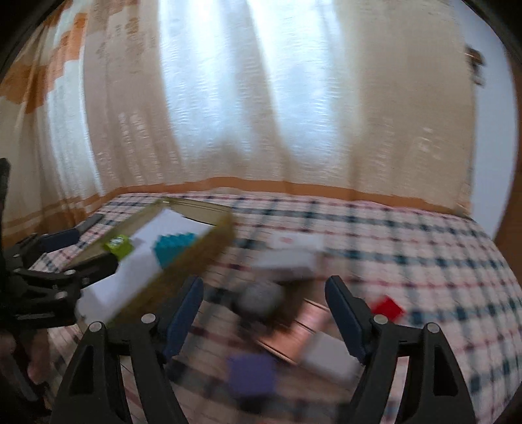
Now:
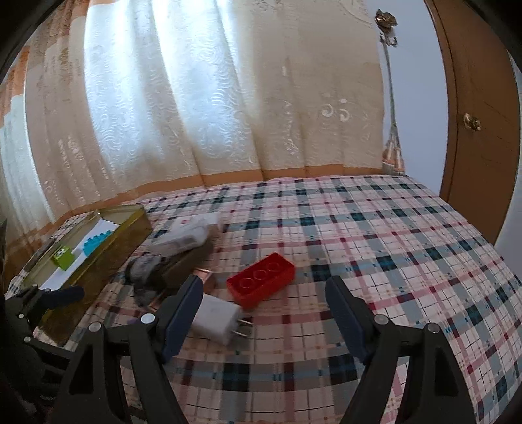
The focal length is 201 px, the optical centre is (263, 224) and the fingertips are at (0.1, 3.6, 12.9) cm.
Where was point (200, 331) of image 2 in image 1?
[316, 369]
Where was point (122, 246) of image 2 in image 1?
[207, 253]
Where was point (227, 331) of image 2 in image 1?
[351, 376]
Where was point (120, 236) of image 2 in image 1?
[208, 244]
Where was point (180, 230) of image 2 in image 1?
[288, 252]
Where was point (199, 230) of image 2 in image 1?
[311, 257]
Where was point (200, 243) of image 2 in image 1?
[315, 274]
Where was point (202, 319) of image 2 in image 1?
[319, 358]
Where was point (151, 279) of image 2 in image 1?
[271, 314]
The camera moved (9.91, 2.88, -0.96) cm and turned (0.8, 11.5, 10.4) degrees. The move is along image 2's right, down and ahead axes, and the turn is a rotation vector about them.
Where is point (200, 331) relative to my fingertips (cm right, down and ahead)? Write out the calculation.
Match in image 1: (316, 369)
Lens distortion: too large to triangulate
Estimated depth ~ 15.2 cm
Right of the camera ~ -5.5 cm
Down from the camera ~ 9.4 cm
From the fingertips = (right, down, depth) - fingertips = (-5.5, 9.4, 15.2) - (0.1, 3.6, 12.9) = (-5.6, 5.8, 2.3) cm
Would closing now pinch that exact spot? no
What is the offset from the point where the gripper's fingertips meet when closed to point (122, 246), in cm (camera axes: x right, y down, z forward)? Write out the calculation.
Match in image 1: (207, 253)
Lens distortion: too large to triangulate
Estimated depth ~ 26.0 cm
Right of the camera ~ -22.4 cm
Down from the camera ~ 3.4 cm
From the fingertips = (right, down, depth) - fingertips = (-22.4, 3.4, 26.0) - (0.1, 3.6, 12.9) = (-22.5, -0.2, 13.1) cm
Would closing now pinch that exact spot? no
